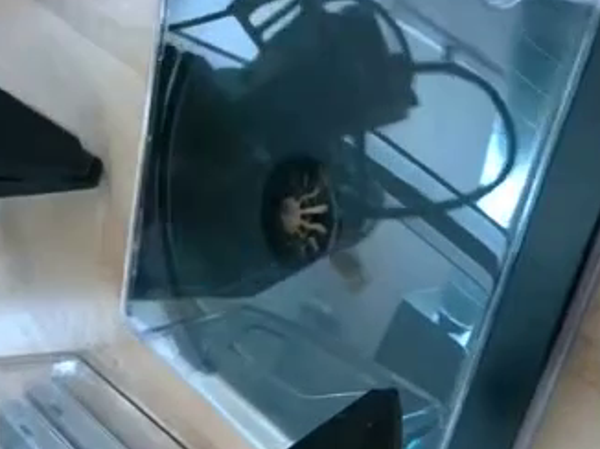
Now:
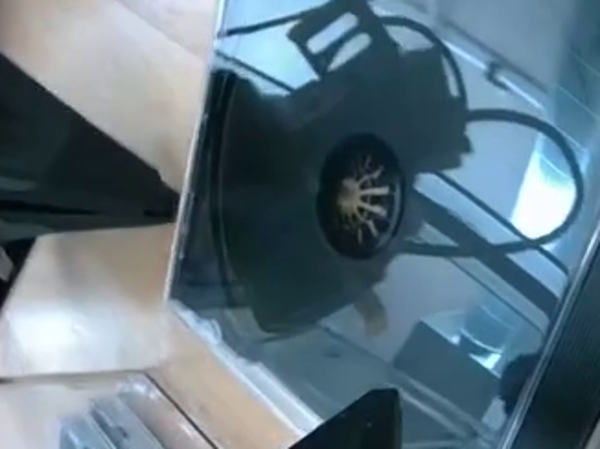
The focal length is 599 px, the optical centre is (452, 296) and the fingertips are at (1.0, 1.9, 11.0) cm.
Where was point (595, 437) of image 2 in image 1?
[531, 417]
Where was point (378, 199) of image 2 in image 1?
[316, 217]
